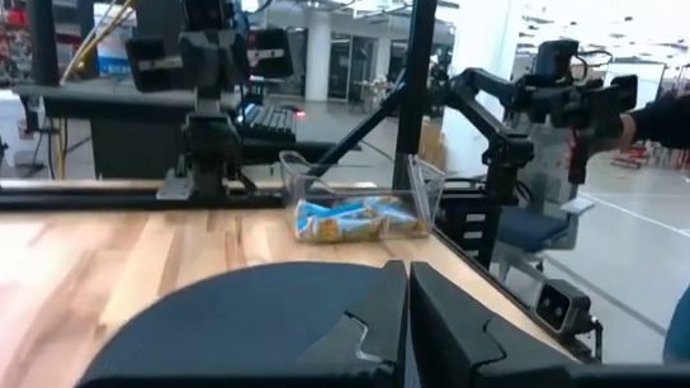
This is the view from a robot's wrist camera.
1. which one closer to camera, the spot at (x=485, y=339) or the spot at (x=23, y=222)?
the spot at (x=485, y=339)
2. How much distance separates the camera from the spot at (x=609, y=25)?
about 4340 millimetres
3. Find out if the spot at (x=105, y=341) is farther than 610 millimetres from the camera
Write 1 for yes and 0 for no.
0
4. The spot at (x=653, y=20) or the spot at (x=546, y=297): which one is farther away from the camera?
the spot at (x=653, y=20)
5. depth from camera for the spot at (x=179, y=291)
about 568 millimetres
6. Roughly how far is the spot at (x=546, y=297) from the spot at (x=653, y=20) in the actual scene?
about 5152 millimetres
